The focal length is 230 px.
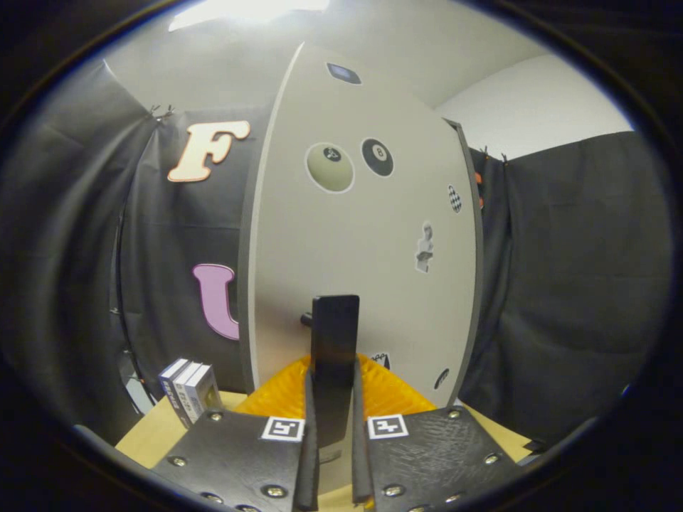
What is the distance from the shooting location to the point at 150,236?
644 mm

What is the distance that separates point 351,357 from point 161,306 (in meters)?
0.836

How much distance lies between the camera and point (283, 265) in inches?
6.38

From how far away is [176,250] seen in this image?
671 millimetres

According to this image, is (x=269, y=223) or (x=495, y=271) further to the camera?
(x=495, y=271)

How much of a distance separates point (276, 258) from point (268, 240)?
0.051 feet

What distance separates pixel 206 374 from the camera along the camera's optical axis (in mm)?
503

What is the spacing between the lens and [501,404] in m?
0.844

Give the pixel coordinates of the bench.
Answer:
(162, 434)

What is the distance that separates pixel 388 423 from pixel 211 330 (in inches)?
31.69

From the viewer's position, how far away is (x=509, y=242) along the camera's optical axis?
107.7 cm

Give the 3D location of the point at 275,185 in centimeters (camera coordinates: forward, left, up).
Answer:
(16.2, 4.9, 6.1)

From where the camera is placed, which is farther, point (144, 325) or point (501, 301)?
point (501, 301)

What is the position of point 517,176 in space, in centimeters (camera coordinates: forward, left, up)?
(100.4, -103.6, 54.9)

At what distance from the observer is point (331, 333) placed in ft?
0.424

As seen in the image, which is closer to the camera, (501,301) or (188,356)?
(188,356)

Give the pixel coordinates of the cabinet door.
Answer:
(361, 234)

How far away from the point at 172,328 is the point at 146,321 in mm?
118

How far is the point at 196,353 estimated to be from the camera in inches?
25.91
